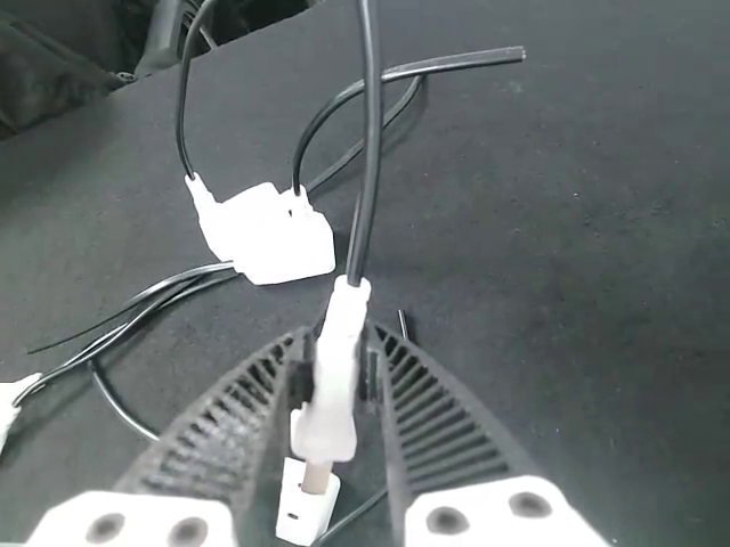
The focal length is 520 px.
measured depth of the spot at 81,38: 60 cm
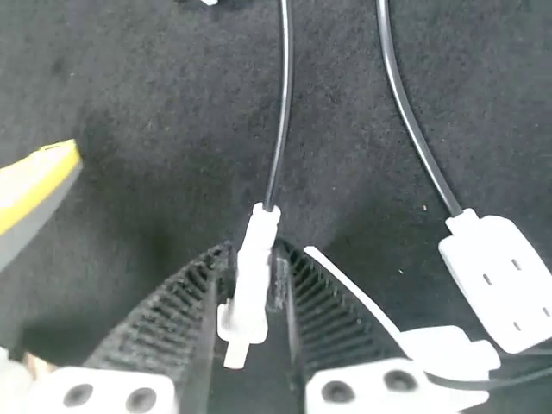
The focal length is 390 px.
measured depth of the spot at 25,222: 12 cm
